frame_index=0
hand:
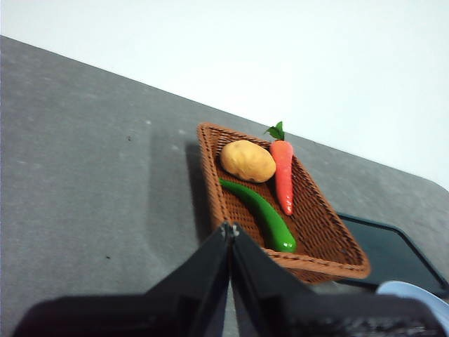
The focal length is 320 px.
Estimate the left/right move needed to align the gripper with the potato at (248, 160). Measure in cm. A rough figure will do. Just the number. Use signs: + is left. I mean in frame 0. -3
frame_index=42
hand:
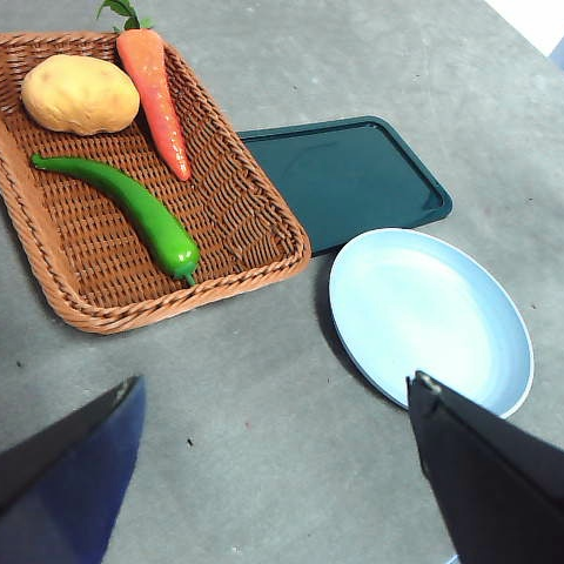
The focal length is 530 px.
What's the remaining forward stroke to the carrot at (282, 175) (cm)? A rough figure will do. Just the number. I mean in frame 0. 36
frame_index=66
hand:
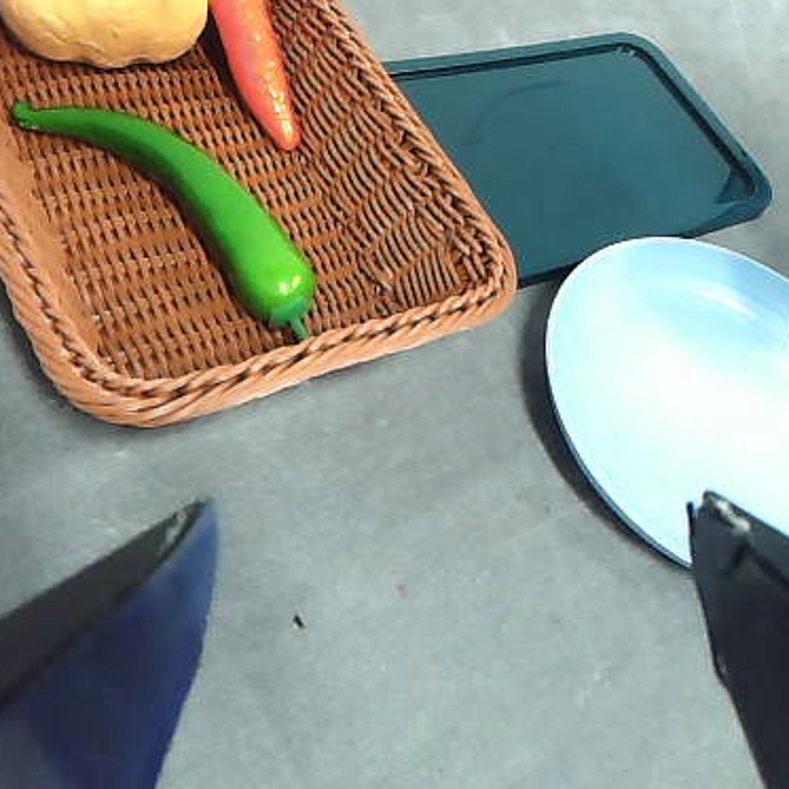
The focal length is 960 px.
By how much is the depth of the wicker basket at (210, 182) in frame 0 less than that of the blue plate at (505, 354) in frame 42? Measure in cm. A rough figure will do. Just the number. 10
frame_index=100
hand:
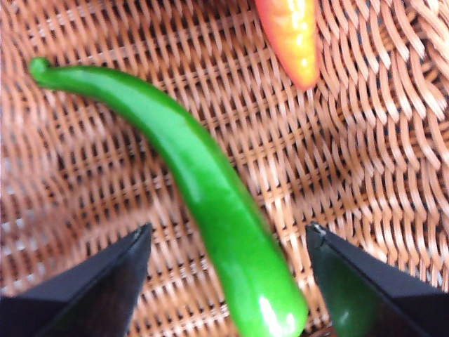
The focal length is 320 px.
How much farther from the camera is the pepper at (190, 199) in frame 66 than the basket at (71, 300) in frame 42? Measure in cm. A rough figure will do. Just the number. 9
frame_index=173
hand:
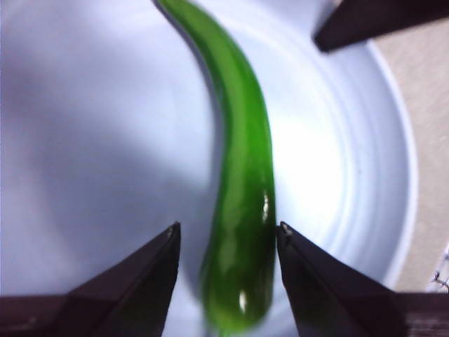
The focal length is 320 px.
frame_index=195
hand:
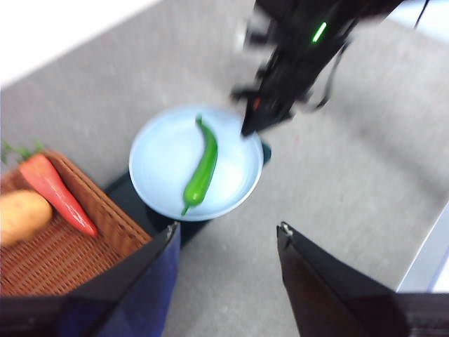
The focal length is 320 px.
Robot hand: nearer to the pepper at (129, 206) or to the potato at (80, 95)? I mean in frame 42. pepper
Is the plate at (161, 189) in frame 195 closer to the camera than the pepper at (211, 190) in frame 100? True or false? False
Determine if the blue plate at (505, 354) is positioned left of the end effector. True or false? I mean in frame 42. False
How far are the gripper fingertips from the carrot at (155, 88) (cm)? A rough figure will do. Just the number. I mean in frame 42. 40
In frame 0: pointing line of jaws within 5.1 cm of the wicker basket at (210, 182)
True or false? False
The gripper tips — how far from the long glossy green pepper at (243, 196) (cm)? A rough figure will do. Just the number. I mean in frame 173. 3
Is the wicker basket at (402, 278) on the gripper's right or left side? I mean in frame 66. left
